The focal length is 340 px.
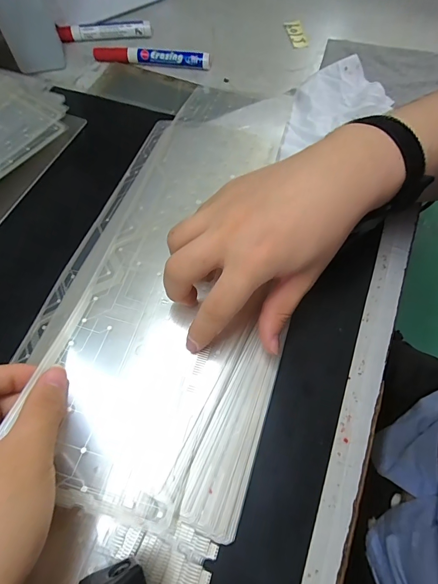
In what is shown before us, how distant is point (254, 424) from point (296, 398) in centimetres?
3.5

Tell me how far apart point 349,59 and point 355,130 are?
22.1cm

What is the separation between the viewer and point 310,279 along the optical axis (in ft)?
0.722

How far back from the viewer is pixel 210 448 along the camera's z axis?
0.214 meters

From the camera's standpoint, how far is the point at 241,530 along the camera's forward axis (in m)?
0.202

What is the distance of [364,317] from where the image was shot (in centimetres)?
26.5

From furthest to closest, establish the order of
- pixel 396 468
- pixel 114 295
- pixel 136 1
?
1. pixel 136 1
2. pixel 396 468
3. pixel 114 295

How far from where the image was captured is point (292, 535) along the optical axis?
20.0 cm

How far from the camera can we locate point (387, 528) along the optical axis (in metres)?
0.340

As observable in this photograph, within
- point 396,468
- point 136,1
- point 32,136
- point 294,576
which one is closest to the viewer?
point 294,576

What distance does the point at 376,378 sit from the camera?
0.245 meters

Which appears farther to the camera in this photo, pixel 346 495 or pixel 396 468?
pixel 396 468

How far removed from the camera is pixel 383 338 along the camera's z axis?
0.259 meters

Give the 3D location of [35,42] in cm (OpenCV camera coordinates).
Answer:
(-20.9, -28.3, 38.1)

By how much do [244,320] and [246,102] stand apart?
0.272 meters

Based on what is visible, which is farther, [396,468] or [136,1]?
[136,1]

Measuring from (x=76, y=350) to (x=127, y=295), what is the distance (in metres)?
0.052

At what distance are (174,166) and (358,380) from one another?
0.242 meters

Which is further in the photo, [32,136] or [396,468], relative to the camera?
[396,468]

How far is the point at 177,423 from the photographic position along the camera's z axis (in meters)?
0.218

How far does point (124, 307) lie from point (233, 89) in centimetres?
29.4

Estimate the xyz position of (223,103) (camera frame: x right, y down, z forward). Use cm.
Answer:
(0.5, -20.7, 36.7)

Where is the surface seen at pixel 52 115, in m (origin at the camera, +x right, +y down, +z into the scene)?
(-0.154, -0.164, 0.310)
